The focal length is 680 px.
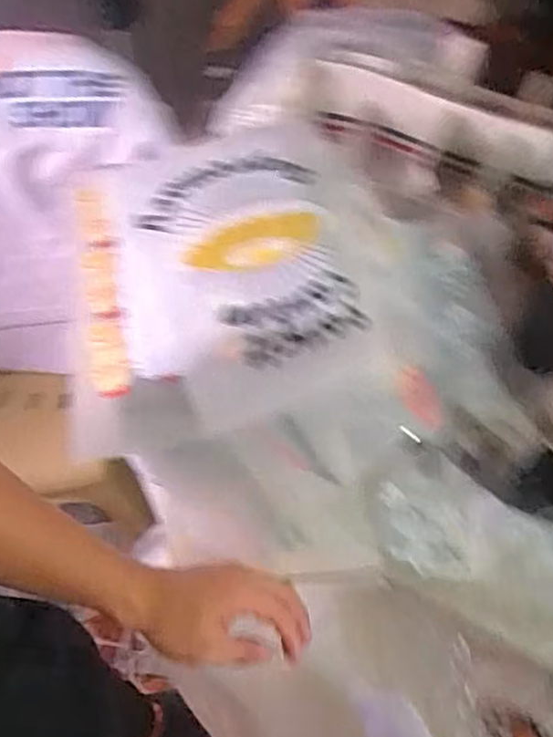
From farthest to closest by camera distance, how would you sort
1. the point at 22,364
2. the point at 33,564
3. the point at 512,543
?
the point at 22,364
the point at 512,543
the point at 33,564

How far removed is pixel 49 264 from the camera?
105.4cm

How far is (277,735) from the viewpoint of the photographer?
0.821m

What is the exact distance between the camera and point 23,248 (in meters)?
1.047

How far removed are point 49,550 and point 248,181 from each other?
39.4 centimetres

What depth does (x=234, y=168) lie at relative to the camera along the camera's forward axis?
0.684 m

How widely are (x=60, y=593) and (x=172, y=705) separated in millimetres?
809

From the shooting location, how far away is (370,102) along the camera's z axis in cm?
83.0

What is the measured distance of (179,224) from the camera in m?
0.651

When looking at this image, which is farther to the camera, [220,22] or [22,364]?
[220,22]

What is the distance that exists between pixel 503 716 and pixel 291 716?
0.259 meters

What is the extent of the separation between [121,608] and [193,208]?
0.376m

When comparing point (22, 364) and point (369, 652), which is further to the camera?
point (22, 364)

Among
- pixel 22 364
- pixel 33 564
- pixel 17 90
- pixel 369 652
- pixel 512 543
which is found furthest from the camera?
pixel 22 364

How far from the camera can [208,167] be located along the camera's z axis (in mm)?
689

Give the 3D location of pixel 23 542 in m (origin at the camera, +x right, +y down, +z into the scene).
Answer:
(-0.178, 0.122, 0.467)

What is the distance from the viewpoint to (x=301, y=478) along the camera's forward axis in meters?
0.558

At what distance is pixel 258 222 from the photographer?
2.066 ft

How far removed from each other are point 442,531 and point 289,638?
0.201m

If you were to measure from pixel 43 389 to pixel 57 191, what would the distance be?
1.072 feet

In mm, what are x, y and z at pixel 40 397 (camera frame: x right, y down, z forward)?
(-391, 47, 1104)

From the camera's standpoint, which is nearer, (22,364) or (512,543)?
(512,543)

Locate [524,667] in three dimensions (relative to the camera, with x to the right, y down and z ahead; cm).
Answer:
(25.9, 31.4, 73.4)
